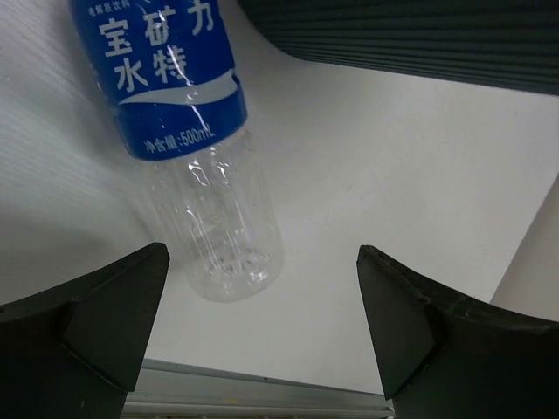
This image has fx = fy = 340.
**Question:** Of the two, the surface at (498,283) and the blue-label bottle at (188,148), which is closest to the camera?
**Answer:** The blue-label bottle at (188,148)

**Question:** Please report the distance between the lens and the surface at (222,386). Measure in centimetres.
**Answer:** Around 30.6 centimetres

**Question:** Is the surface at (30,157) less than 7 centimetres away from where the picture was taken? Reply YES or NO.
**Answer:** NO

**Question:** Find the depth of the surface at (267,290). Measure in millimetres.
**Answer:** Around 300 millimetres

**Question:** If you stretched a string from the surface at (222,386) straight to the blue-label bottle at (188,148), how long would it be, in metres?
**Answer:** Around 0.239 metres

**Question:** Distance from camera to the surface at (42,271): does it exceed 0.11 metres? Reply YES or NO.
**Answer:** YES

